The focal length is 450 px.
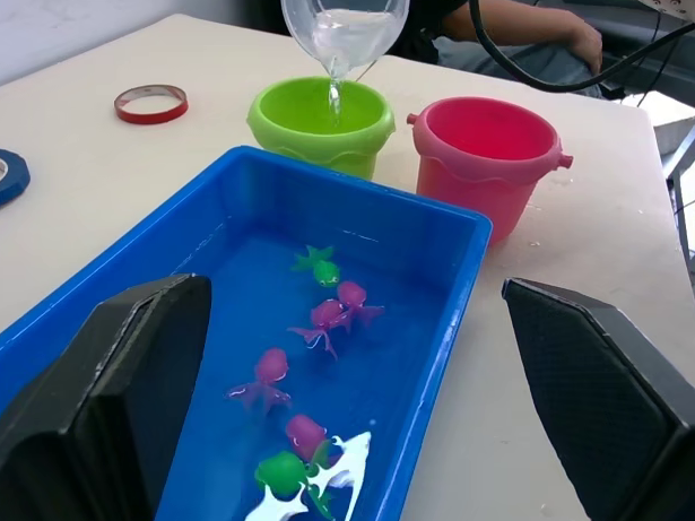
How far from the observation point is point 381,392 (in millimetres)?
268

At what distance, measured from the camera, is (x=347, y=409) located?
25.8 centimetres

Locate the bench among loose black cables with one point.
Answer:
(598,71)

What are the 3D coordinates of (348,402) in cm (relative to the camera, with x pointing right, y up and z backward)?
(0.0, -8.3, -26.1)

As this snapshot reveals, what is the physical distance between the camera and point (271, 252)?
357 millimetres

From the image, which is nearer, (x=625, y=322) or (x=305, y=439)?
(x=625, y=322)

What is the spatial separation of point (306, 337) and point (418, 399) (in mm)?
108

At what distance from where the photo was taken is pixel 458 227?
0.298 meters

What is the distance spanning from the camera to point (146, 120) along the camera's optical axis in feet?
1.757

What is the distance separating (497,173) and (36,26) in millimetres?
658

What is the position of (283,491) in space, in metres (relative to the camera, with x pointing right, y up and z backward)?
(-0.032, -0.114, -0.220)

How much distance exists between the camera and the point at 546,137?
38.2cm

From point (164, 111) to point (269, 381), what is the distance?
0.415 meters

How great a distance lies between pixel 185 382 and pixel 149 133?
20.44 inches

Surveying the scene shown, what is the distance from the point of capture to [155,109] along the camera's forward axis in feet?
1.868

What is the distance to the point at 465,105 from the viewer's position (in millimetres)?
402

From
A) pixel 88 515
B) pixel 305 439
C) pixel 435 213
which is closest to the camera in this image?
pixel 88 515

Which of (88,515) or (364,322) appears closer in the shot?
(88,515)
